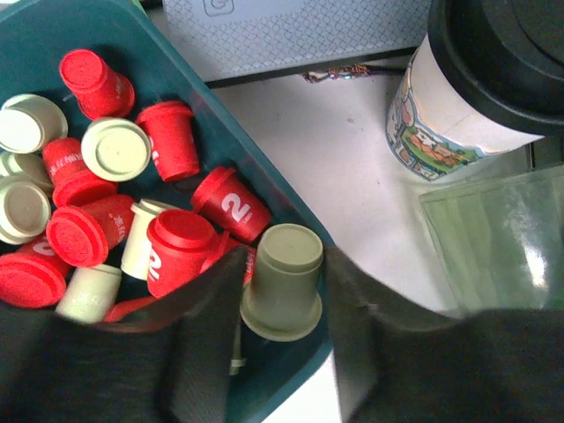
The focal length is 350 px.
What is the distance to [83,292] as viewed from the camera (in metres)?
0.191

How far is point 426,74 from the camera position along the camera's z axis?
0.520ft

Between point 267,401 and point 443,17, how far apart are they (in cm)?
17.1

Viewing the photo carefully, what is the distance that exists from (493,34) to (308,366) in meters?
0.144

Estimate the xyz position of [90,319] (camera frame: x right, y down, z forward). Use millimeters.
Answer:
(-107, 58, 189)

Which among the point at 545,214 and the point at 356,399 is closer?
the point at 356,399

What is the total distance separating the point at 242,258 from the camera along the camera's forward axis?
133 millimetres

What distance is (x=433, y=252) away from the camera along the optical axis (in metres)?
0.227

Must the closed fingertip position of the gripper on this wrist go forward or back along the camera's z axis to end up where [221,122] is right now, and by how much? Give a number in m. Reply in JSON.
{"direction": "forward", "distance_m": 0.025}

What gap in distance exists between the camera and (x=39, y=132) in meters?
0.195

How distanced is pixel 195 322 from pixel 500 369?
0.182ft

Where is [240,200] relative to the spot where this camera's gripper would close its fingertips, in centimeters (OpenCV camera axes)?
(-2.0, -2.6, 5.2)

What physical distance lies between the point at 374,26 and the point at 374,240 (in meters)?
0.130

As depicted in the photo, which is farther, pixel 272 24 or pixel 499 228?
pixel 272 24

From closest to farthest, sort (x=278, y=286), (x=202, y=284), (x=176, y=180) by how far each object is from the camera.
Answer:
(x=202, y=284)
(x=278, y=286)
(x=176, y=180)

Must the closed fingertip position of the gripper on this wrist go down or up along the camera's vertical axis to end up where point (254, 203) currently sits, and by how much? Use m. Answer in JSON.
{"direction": "up", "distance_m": 0.024}

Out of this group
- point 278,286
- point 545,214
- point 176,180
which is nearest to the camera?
point 278,286

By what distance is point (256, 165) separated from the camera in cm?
17.5

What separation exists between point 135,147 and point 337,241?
0.137 meters

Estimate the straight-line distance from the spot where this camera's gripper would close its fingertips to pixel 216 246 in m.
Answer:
0.049

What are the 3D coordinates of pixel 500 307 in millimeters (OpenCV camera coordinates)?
(109, 47, 172)

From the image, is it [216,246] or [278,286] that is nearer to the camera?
[278,286]

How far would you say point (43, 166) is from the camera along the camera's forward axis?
213 mm

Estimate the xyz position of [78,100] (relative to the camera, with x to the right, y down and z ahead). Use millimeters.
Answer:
(-138, -76, 229)

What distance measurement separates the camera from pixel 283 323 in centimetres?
14.1

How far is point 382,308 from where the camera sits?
0.263ft

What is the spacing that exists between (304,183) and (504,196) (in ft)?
0.384
